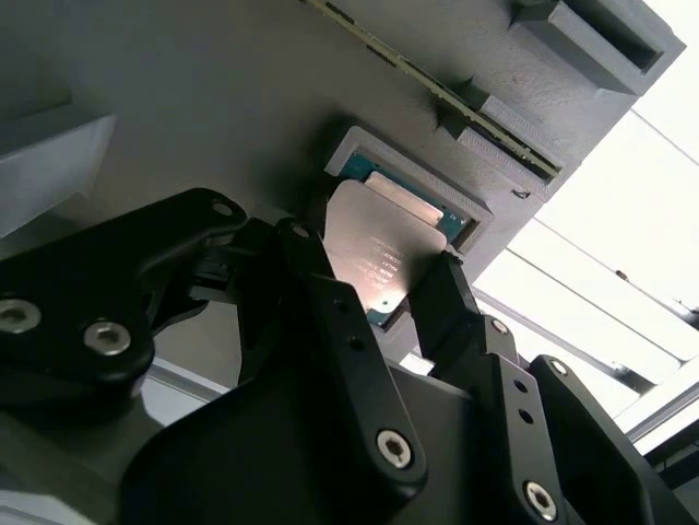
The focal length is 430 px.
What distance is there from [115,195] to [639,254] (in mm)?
203

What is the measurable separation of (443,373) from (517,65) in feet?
0.32

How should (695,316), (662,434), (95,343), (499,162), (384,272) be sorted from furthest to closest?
(662,434)
(695,316)
(384,272)
(499,162)
(95,343)

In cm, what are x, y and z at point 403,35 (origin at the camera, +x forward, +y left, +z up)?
(12.9, -1.7, 6.8)

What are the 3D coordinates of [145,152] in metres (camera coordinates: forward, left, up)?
(0.147, 0.069, 0.037)

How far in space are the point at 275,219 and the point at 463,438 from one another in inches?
2.92

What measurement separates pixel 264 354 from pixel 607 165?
13.9 centimetres

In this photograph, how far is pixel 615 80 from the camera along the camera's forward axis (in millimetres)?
115

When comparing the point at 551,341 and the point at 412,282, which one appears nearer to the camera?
the point at 412,282

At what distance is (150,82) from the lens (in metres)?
0.14

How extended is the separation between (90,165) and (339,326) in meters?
0.12

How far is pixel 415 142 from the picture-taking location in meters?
0.14

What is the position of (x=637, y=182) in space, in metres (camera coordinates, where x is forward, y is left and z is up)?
(0.157, -0.106, 0.029)

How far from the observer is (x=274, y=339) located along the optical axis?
0.09 meters

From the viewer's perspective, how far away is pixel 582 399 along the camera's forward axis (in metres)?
0.10

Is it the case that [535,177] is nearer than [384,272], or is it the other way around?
[535,177]

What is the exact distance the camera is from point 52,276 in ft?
0.22

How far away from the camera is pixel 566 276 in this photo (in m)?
0.18

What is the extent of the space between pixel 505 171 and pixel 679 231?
0.308ft

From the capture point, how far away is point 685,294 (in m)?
0.18

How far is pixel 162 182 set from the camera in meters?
0.15

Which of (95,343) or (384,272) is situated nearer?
(95,343)

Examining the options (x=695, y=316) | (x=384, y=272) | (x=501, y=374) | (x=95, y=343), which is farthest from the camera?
(x=695, y=316)
